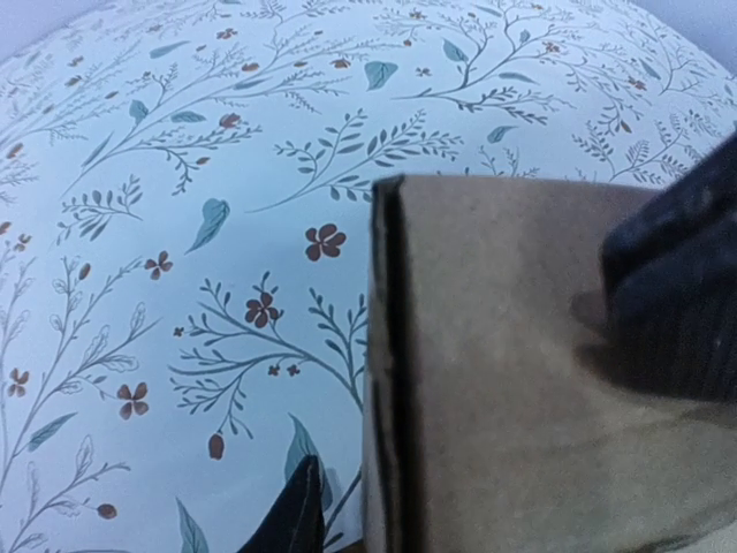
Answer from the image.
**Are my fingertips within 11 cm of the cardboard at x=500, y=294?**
Yes.

